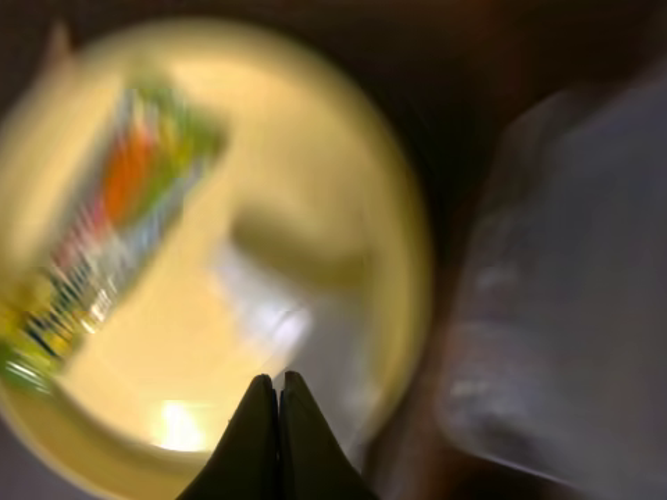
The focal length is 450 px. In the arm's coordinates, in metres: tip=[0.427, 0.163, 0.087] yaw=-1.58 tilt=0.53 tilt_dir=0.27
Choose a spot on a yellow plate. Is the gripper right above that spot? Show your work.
Yellow plate: pixel (314, 171)
Going straight down, the gripper lands at: (304, 352)
Offset right in the image: about 0.004 m
Offset up in the image: about 0.072 m
Image right, in the arm's axes = (cos(yaw), sin(yaw)) = (cos(-1.58), sin(-1.58)) = (-0.009, -1.000)
Image up, in the arm's axes = (-sin(yaw), cos(yaw)) = (1.000, -0.009)
Move = offset right * image right + offset up * image up = 0.004 * (-0.009, -1.000) + 0.072 * (1.000, -0.009) = (0.072, -0.005) m
Target = tip + move = (0.427, 0.163) + (0.072, -0.005) = (0.499, 0.158) m
Distance to move = sqrt(0.072^2 + (-0.005)^2) = 0.072 m
Lined up (within 0.02 m)? 0.072 >= 0.02, so no
